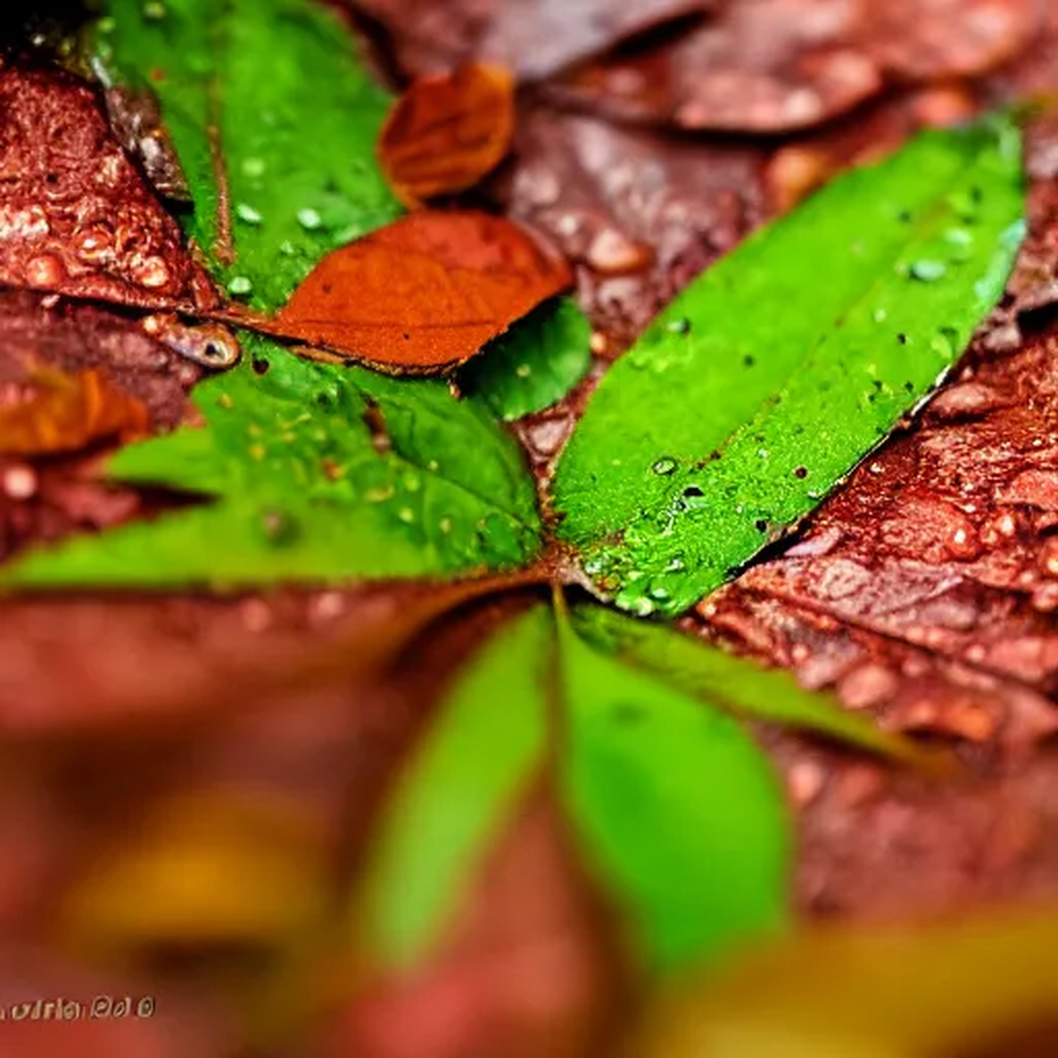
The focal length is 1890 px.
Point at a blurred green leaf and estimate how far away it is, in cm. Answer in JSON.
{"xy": [672, 811], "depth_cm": 13.1}
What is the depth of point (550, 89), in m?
0.187
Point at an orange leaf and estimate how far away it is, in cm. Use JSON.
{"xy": [420, 290], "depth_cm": 16.1}
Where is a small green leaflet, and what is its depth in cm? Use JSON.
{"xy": [790, 366], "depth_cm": 16.2}
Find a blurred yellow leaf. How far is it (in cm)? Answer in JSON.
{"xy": [203, 879], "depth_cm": 12.9}
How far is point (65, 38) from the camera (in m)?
0.169
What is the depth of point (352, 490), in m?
0.146
